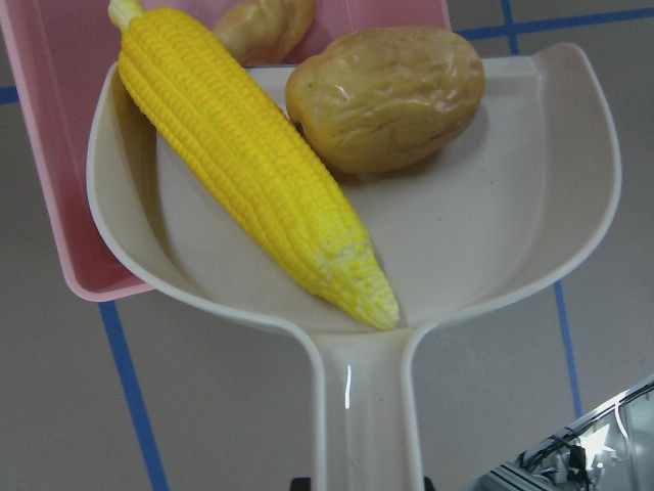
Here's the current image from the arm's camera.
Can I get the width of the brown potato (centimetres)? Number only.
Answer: 8.4
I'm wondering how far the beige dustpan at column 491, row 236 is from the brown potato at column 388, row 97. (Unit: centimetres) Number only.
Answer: 7.4
